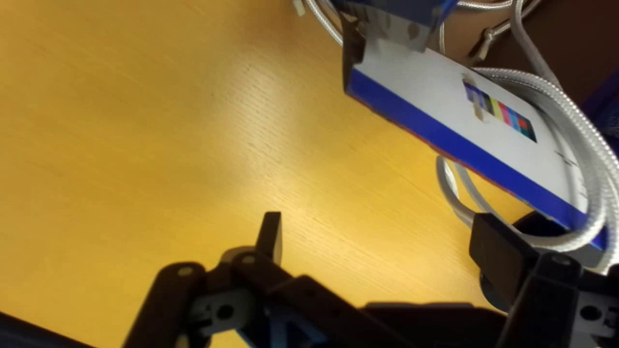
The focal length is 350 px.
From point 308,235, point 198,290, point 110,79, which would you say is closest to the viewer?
point 198,290

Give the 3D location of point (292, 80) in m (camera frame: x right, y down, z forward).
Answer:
(-0.018, -0.090, 0.334)

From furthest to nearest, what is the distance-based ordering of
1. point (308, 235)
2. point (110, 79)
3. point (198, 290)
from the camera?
point (308, 235) → point (110, 79) → point (198, 290)

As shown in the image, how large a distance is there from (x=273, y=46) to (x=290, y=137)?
89mm

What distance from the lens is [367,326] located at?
0.253ft

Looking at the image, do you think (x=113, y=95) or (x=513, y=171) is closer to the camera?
(x=513, y=171)

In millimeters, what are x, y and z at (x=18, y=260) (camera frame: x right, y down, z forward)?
(-335, 97, 406)

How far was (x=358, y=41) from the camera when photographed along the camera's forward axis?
12.7 cm

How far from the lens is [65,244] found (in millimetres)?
400

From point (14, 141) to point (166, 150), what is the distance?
5.46 inches

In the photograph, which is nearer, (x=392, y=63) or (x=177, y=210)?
(x=392, y=63)

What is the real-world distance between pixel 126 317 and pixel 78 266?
97 millimetres

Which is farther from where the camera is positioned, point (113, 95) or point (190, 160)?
point (190, 160)

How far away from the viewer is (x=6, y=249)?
15.63 inches

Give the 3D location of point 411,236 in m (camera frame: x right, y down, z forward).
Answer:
(0.123, 0.074, 0.435)

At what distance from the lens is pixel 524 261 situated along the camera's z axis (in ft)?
0.407

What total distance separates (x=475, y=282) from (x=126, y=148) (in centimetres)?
46.1

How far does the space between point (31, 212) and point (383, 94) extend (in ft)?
1.367

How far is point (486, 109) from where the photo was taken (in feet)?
0.477

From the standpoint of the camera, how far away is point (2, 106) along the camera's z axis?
0.321 m

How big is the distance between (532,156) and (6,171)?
0.444m

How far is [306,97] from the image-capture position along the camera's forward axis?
34.2cm

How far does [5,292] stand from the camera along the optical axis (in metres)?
0.427
